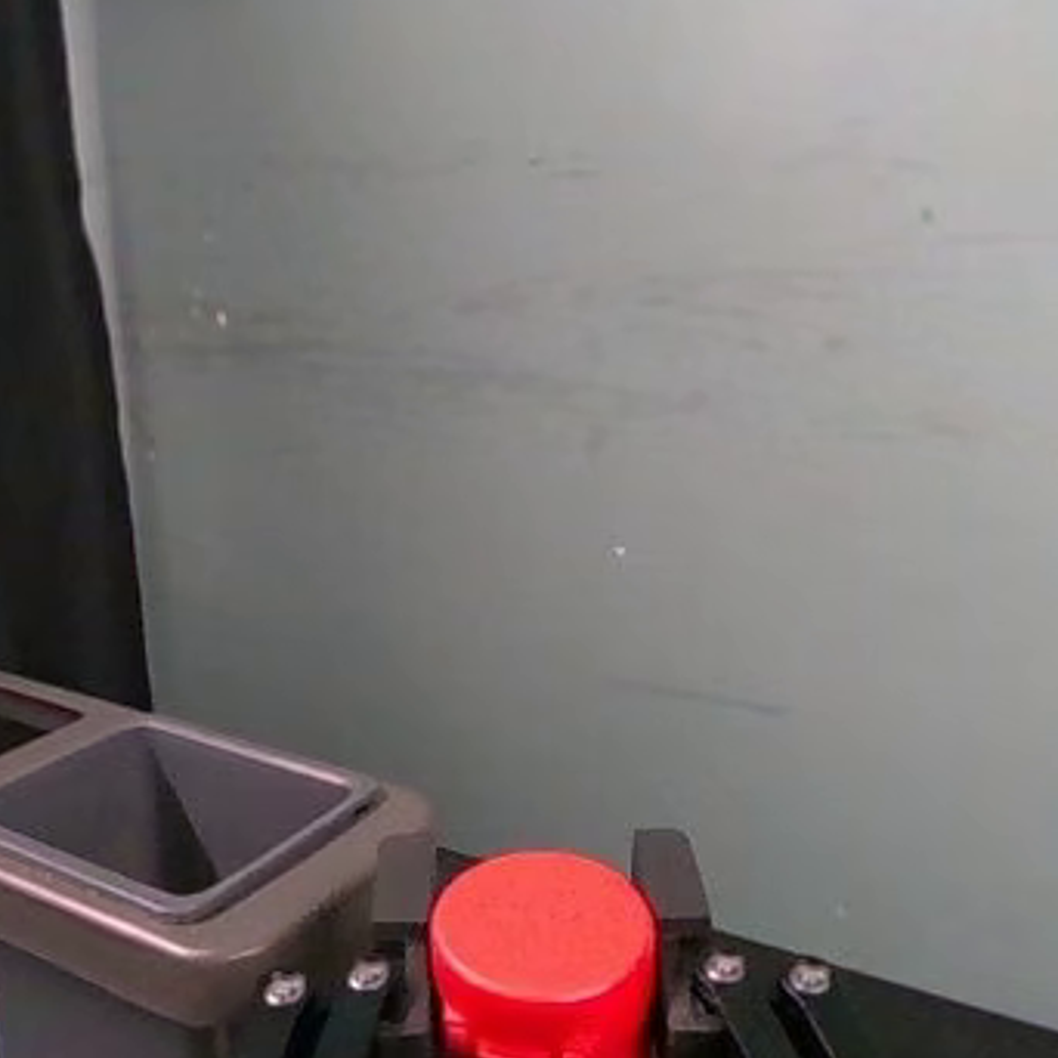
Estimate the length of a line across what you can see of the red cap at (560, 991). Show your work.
True size: about 2.6 cm
Endpoints: (431, 991), (657, 991)
Size in the image = 657 - 431 = 226 px
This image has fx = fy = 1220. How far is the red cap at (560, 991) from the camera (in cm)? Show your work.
Distance = focal length * true size / size in the image = 1220 * 2.6 / 226 = 14.0 cm
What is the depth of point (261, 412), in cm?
90.5
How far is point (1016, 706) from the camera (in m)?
0.663
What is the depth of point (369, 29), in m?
0.792
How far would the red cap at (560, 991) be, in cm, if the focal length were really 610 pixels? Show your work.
Distance = focal length * true size / size in the image = 610 * 2.6 / 226 = 7.0 cm
